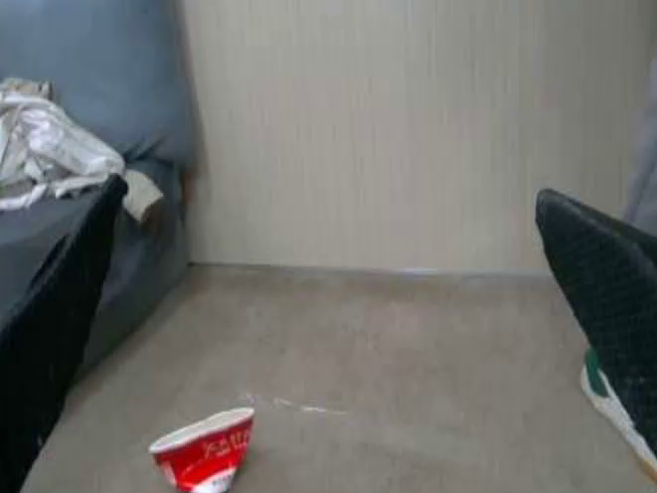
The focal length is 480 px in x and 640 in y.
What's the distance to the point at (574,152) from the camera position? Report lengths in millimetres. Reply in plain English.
1020mm or so.
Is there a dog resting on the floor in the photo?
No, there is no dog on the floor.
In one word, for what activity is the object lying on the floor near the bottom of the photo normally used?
Drinking
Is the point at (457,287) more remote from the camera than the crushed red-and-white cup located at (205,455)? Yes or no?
yes
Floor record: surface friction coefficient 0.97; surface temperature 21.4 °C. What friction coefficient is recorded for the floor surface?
The recorded friction coefficient of the floor surface is 0.97.
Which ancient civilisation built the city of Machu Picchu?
Machu Picchu was built by the Inca civilisation.
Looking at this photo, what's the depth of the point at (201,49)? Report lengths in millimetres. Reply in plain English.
Depth: 1189mm.
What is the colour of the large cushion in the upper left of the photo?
Greyish blue
